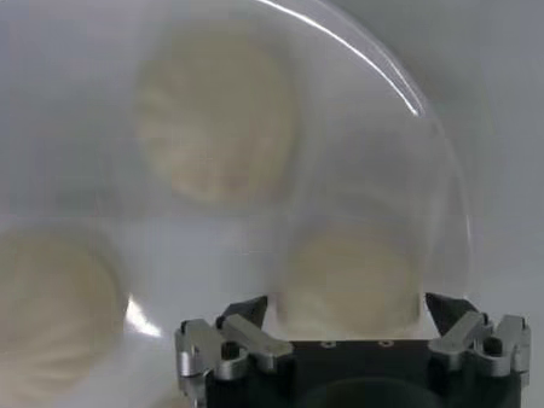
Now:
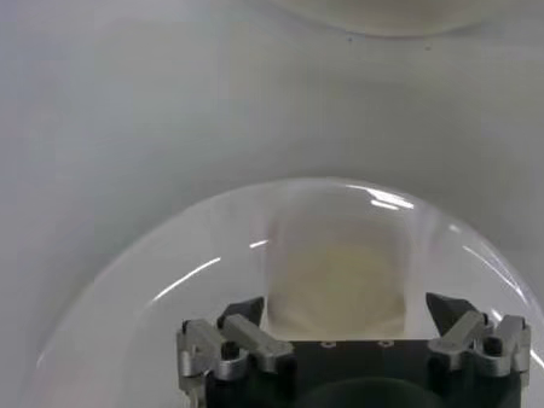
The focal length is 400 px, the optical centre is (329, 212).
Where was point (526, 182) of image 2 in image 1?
[451, 19]
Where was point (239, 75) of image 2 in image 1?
out of view
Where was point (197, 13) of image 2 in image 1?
out of view
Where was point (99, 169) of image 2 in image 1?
out of view
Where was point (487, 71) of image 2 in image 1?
out of view
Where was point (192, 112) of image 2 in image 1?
out of view
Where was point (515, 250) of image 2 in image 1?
[432, 94]
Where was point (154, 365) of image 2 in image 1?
out of view
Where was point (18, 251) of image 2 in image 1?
out of view
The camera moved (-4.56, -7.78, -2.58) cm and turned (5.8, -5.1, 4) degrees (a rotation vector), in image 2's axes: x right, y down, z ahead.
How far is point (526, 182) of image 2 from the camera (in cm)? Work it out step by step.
Same point in image 1: (451, 19)
Lens distortion: small
With the camera's turn undone = (451, 19) rotated by (-5.8, 5.1, -4) degrees = (472, 53)
Shift in y = 53 - 182 = -129 px
Pixels from centre = 53 - 212 = -159 px
Depth = (focal length × move down - pixels from centre × move ahead) / shift = (400 × (-7.78) - (-159) × (-2.58)) / (-129) = (-3112 - 410.22) / (-129) = -3522.22 / (-129) = 27.3 cm
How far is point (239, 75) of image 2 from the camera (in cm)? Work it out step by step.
Same point in image 1: out of view, so can't triangulate
Depth by eye ≈ 24.5 cm
